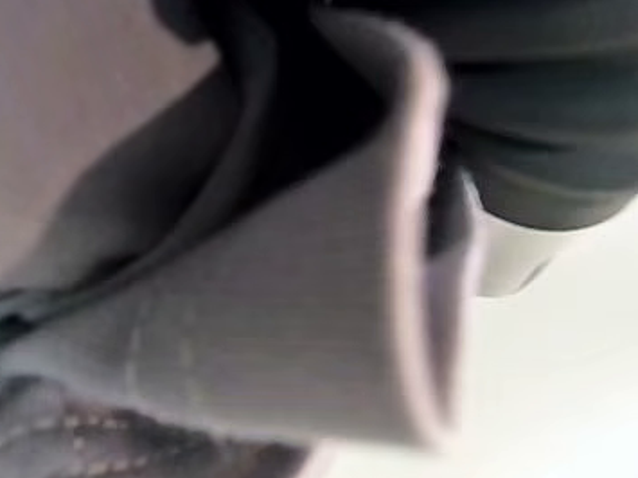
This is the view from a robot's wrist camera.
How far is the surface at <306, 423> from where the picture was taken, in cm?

6.7cm

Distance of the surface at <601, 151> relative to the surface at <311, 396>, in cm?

5.1cm

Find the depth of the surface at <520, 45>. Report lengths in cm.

6.9cm

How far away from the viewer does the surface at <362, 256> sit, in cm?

6.3cm

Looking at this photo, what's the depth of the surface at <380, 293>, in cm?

6.1cm

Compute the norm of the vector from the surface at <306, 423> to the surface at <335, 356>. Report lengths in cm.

1.0cm

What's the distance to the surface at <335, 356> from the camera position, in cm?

6.3cm

